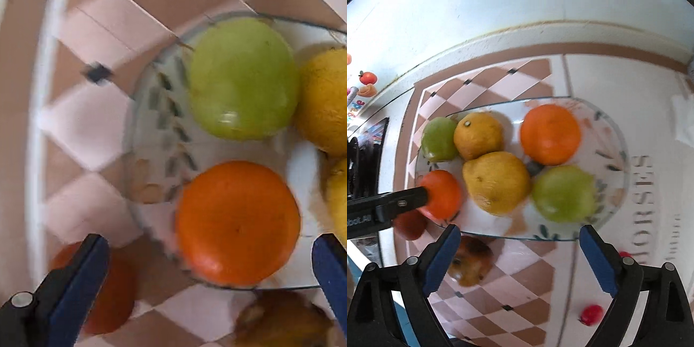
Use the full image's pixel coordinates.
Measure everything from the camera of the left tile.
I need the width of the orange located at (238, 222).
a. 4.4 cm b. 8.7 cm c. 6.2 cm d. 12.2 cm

c

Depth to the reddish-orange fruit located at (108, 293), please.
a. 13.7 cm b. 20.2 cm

a

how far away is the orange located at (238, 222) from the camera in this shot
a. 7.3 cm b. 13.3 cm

b

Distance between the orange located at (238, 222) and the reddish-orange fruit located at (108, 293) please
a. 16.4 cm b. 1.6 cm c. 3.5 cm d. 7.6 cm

d

